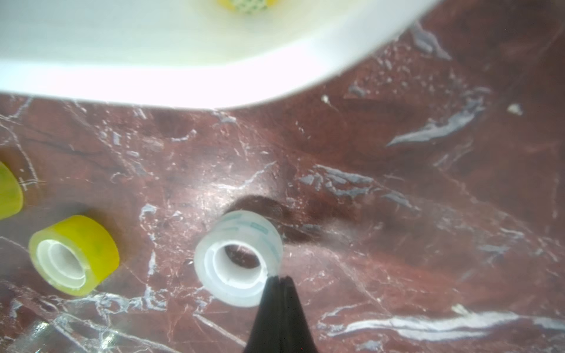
Q1. How far in the gripper's pointing direction does the yellow roll near column 73, row 250 lie beyond the fingertips? (Unit: m) Roughly is fine.
A1. 0.03m.

Q2. State the lateral offset of the yellow roll near column 73, row 250 with respect to the gripper tips.
Options: left 0.13m | right 0.13m
A2. left 0.13m

